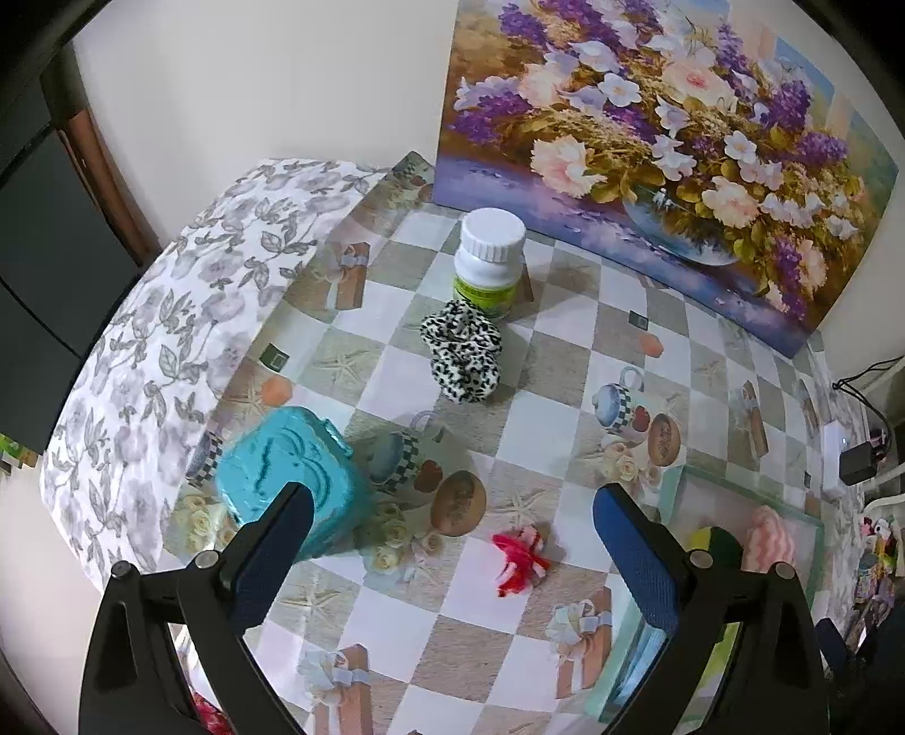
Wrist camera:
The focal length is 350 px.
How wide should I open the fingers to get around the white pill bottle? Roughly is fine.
6 centimetres
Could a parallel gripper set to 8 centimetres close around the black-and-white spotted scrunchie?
Yes
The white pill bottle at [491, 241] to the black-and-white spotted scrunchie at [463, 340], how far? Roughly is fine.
9 centimetres
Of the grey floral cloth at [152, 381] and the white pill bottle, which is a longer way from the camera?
The grey floral cloth
